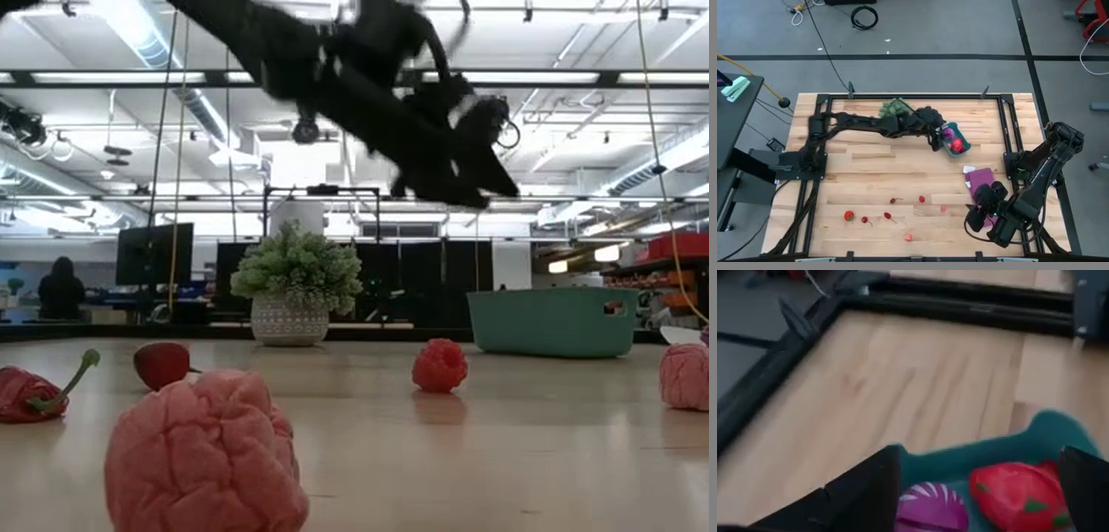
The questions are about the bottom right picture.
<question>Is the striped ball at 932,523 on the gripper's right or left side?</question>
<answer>left</answer>
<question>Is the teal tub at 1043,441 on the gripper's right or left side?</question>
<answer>right</answer>
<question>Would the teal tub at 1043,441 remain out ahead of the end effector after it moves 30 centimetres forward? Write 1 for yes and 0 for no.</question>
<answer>0</answer>
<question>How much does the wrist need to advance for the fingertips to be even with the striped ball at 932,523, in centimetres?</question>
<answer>around 6.8 centimetres</answer>
